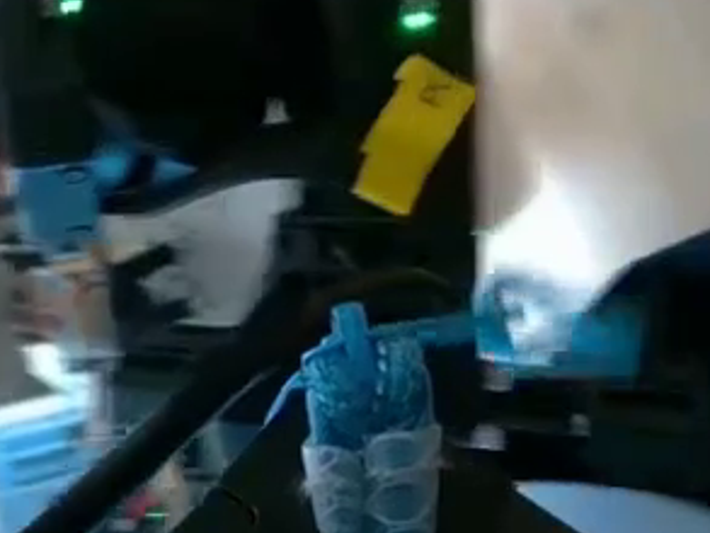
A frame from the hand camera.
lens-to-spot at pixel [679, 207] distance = 36.8 cm
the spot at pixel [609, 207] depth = 41.0 cm
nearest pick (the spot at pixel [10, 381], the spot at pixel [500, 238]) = the spot at pixel [500, 238]
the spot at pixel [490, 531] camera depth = 6.7 cm
